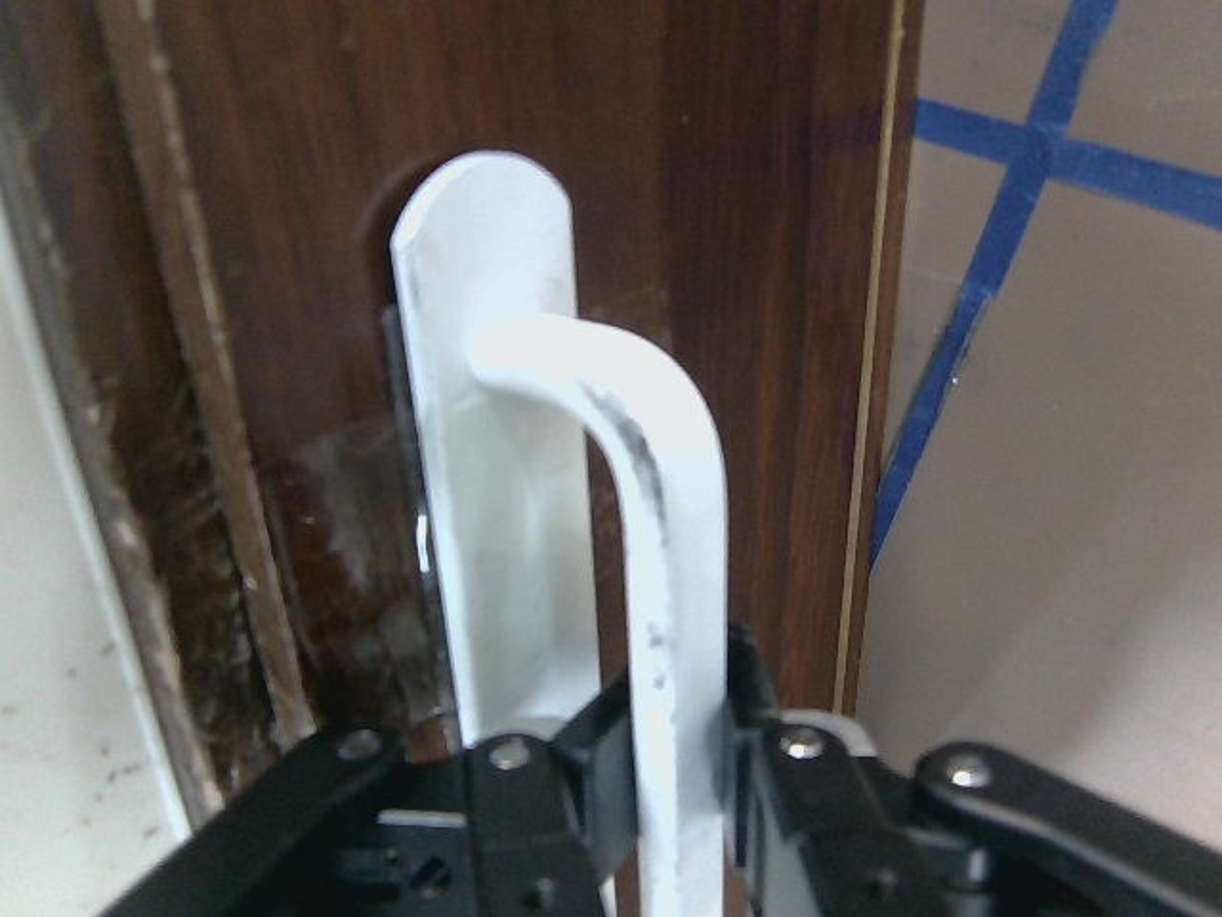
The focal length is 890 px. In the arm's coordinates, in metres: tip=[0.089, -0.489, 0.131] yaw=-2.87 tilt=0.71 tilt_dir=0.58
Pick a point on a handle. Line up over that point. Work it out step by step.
Handle: at (650, 495)
Going straight down, the gripper lands at: (970, 447)
Offset right in the picture ≈ 0.012 m, after correcting for the viewing angle (in raw pixels, the point is left of the landing spot)
Offset up in the picture ≈ 0.048 m, after correcting for the viewing angle (in raw pixels, the point is below the landing spot)
Picture right, in the arm's axes = (cos(yaw), sin(yaw)) = (cos(-2.87), sin(-2.87)) = (-0.963, -0.268)
Picture up, in the arm's axes = (-sin(yaw), cos(yaw)) = (0.268, -0.963)
Move = offset right × picture right + offset up × picture up = 0.012 × (-0.963, -0.268) + 0.048 × (0.268, -0.963) = (0.001, -0.049) m
Goal = tip + move = (0.089, -0.489) + (0.001, -0.049) = (0.090, -0.538) m
Distance to move = √(0.001² + (-0.049)²) = 0.049 m
Already lined up (within 0.02 m)? 0.049 ≥ 0.02, so no
